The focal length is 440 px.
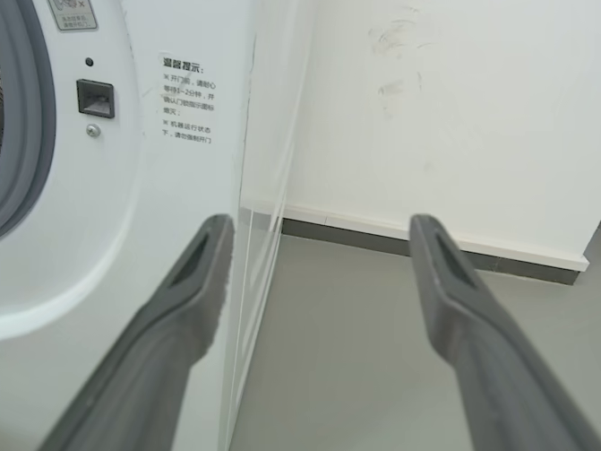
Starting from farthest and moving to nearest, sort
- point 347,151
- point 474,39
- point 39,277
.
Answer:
1. point 347,151
2. point 474,39
3. point 39,277

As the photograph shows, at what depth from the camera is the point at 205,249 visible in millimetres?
99

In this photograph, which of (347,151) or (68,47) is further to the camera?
(347,151)

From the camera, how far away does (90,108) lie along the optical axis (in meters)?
0.285

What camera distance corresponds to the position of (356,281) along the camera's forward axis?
925mm

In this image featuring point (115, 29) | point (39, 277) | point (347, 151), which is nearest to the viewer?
point (115, 29)

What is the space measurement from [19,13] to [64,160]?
0.096 meters

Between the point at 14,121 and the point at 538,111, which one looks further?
the point at 538,111

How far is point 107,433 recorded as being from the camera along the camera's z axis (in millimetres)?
64

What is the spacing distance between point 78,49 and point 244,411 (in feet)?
1.765

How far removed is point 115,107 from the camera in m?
0.282

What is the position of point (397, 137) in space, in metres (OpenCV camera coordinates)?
(0.195, -0.178, 0.880)

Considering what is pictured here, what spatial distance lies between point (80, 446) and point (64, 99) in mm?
278

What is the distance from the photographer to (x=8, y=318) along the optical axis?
1.296ft

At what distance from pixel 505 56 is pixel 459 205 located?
12.20 inches

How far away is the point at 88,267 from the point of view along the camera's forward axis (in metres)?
0.349

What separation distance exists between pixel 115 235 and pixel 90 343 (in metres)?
0.117

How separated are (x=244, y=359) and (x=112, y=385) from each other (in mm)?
517

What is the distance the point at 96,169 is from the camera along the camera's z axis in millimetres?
309

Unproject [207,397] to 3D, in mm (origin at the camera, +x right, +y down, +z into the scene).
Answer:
(-82, 152, 403)

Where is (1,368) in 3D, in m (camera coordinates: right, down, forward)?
(-0.273, 0.130, 0.413)

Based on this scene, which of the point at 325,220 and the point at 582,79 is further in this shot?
the point at 325,220

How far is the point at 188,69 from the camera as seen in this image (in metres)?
0.244
